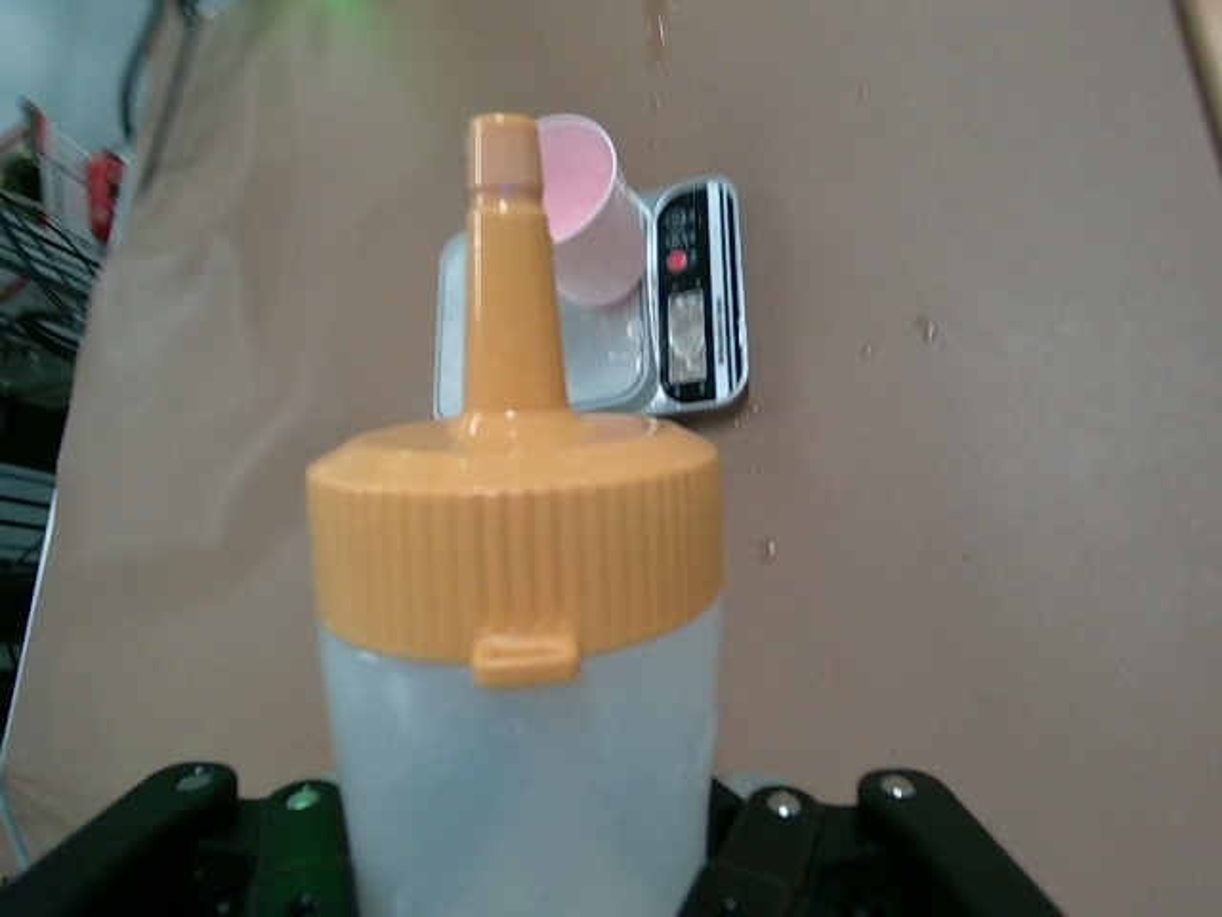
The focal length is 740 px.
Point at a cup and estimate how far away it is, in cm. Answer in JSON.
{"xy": [592, 209], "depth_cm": 35.4}
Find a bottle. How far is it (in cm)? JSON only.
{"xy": [520, 553], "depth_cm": 6.8}
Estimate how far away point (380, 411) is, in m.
0.532
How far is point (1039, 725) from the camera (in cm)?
32.8
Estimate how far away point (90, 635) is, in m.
0.600
